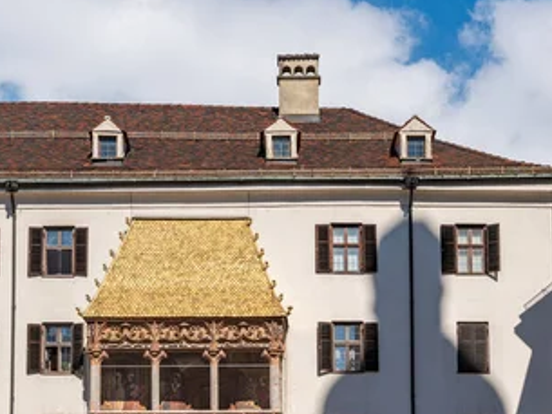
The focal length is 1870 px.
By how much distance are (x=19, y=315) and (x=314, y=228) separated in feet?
31.8

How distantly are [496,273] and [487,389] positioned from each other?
3672mm

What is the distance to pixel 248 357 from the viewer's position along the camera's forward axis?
58170 mm

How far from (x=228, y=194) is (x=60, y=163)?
19.0ft

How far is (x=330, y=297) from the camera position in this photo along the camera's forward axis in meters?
58.9

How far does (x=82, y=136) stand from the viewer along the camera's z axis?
63516 mm

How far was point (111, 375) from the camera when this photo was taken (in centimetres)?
5842

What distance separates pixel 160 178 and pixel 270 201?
361 centimetres

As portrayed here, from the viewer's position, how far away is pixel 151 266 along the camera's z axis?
5843cm

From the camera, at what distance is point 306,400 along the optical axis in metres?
58.1

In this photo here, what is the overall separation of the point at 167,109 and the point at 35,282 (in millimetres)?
9841

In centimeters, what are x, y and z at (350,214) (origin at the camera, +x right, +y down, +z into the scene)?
(236, 23, 5959)

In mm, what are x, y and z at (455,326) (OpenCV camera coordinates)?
(5586, 3723, 58306)

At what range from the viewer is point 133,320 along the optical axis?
57132mm

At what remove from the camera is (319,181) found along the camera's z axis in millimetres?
59644

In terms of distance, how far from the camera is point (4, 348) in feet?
192

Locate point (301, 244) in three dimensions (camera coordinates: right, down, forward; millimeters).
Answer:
(804, 1206, 59429)

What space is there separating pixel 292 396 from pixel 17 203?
10.8 m
